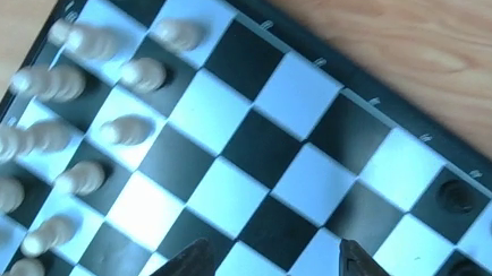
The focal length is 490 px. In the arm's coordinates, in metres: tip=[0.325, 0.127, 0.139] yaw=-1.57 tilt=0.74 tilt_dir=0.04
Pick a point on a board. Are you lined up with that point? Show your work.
Board: pixel (290, 160)
Spot straight below the gripper: (291, 197)
Offset right in the picture ≈ -0.001 m
Offset up in the picture ≈ 0.020 m
Picture right, in the arm's axes = (cos(yaw), sin(yaw)) = (cos(-1.57), sin(-1.57)) = (0.001, -1.000)
Picture up, in the arm's axes = (-sin(yaw), cos(yaw)) = (1.000, 0.001)
Move = offset right · picture right + offset up · picture up = -0.001 · (0.001, -1.000) + 0.020 · (1.000, 0.001) = (0.020, 0.001) m
Goal = tip + move = (0.325, 0.127) + (0.020, 0.001) = (0.345, 0.128) m
Distance to move = √(0.020² + 0.001²) = 0.02002 m
Lined up (within 0.02 m)? 0.02002 ≥ 0.02, so no
